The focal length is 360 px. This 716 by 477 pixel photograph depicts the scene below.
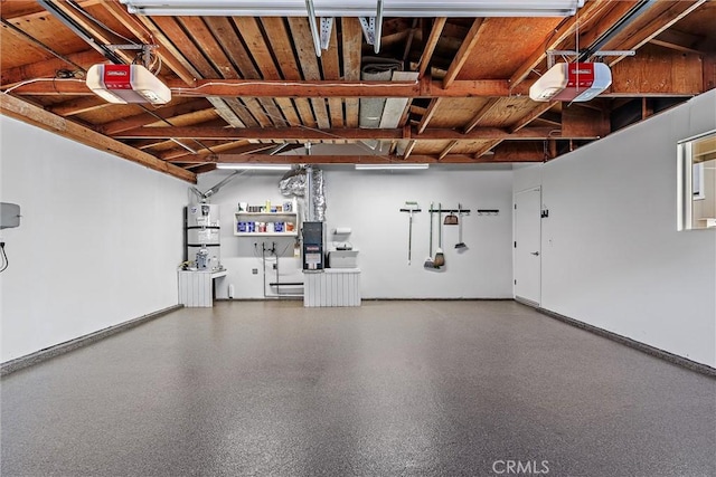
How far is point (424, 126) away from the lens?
4297mm

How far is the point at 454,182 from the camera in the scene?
725cm

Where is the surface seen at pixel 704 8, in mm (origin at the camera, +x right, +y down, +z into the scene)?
(2557, -1702, 2648)

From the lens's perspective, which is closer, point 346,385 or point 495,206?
point 346,385

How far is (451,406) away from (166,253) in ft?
17.8

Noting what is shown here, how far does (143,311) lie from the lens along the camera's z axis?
5543 millimetres

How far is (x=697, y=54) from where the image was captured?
10.7 feet

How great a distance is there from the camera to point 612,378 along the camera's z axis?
3234 millimetres

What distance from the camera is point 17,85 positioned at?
307 centimetres

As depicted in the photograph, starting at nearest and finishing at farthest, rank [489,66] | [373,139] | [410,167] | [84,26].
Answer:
1. [84,26]
2. [489,66]
3. [373,139]
4. [410,167]

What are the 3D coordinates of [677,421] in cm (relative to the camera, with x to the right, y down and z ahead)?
(221, 127, 248)

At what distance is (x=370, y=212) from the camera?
285 inches

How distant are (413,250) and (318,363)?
4.05 m

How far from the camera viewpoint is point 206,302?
6.62 metres

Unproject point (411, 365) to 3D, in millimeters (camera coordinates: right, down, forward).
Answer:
(526, 1261, 3547)

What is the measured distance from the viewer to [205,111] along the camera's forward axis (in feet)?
14.3

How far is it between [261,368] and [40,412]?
1633mm

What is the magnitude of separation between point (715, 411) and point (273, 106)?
15.2ft

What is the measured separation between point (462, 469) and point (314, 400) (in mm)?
1225

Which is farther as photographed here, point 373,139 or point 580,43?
point 373,139

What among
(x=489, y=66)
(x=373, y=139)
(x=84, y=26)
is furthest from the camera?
(x=373, y=139)

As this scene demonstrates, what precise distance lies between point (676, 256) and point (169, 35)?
489 centimetres

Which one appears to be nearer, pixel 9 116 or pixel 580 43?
pixel 580 43
